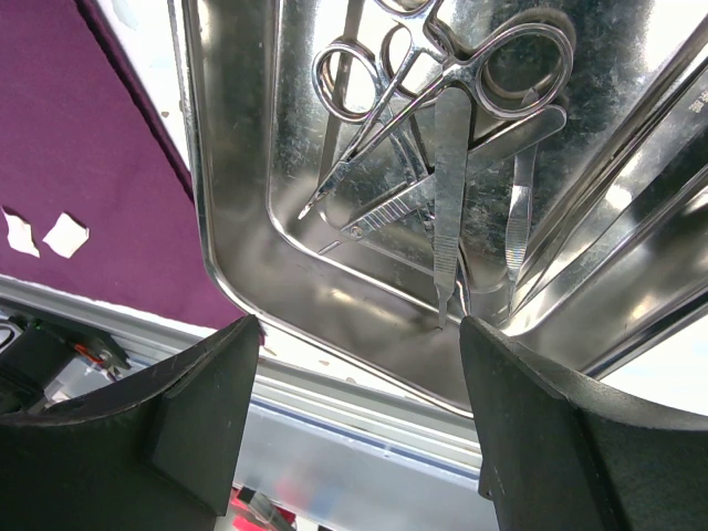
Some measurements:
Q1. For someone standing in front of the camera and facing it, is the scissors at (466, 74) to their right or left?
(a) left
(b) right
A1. (a) left

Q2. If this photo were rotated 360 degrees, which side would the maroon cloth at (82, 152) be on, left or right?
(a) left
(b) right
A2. (a) left

